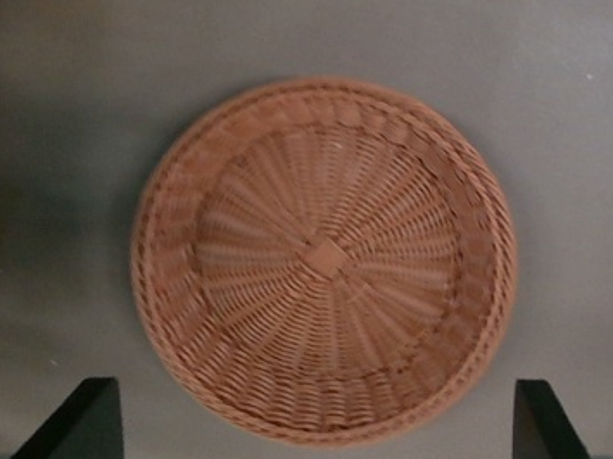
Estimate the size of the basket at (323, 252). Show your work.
True size ~ 29.9 cm
Opposite edges: (132, 262), (515, 262)
Size in pixels = 515 - 132 = 383 px
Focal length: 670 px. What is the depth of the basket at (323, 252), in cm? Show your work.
Depth = focal length * true size / size in pixels = 670 * 29.9 / 383 = 52.3 cm
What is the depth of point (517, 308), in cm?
57.4
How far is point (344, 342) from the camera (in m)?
0.57
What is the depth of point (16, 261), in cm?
56.7
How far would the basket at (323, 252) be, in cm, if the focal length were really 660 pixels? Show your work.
Depth = focal length * true size / size in pixels = 660 * 29.9 / 383 = 51.5 cm
